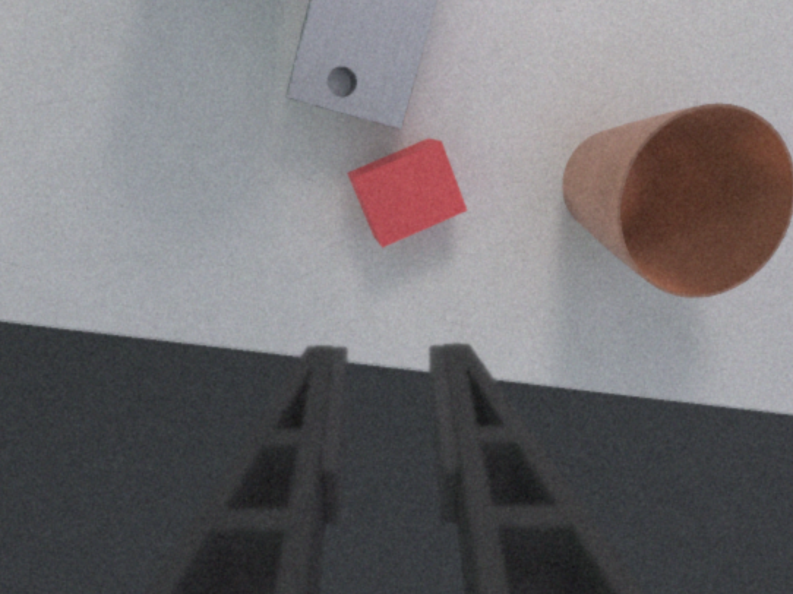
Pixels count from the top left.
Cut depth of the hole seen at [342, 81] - 0.9 inches
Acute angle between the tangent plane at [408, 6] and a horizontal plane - 0°
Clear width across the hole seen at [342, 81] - 0.5 inches
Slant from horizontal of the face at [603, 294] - 0°
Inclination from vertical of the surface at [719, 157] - 9°
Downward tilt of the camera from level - 71°
